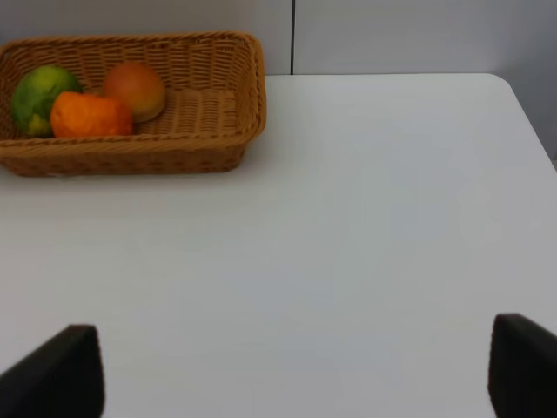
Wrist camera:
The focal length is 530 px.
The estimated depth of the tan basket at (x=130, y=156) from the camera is 50.8 cm.
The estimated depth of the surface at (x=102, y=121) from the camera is 52.1 cm.
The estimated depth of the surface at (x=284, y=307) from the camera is 43.3 cm.
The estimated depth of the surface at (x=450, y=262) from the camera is 46.6 cm.
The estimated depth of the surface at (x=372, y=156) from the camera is 56.6 cm.
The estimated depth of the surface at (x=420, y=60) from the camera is 65.9 cm.
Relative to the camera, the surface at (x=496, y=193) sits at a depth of 52.7 cm.
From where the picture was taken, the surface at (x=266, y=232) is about 49.2 cm away.
